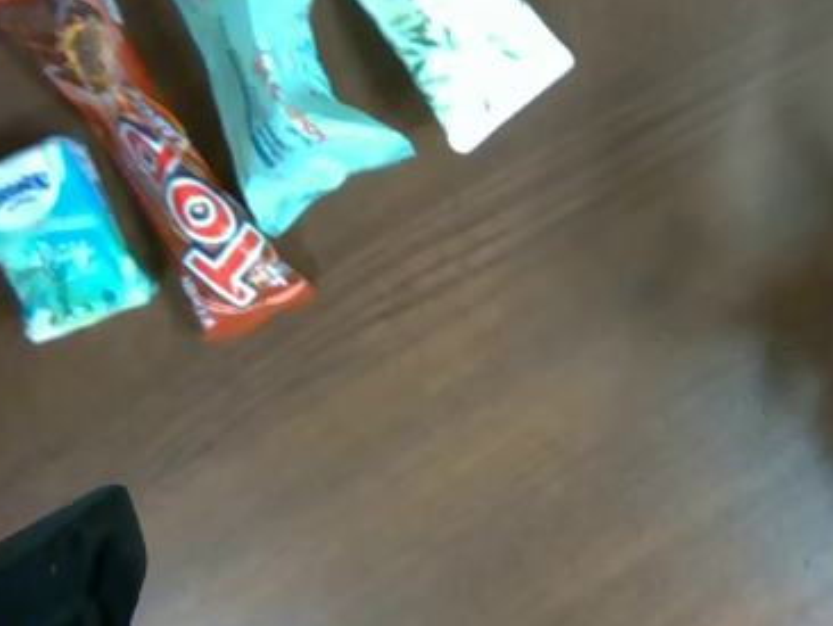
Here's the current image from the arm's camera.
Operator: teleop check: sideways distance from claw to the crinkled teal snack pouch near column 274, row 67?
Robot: 0.089 m to the left.
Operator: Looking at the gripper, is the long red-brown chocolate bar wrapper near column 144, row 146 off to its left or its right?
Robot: Left.
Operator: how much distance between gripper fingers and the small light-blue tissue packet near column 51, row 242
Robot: 0.278 m.
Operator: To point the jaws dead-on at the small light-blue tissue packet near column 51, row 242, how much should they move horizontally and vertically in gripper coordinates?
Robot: 0.187 m to the left; 0.052 m down.
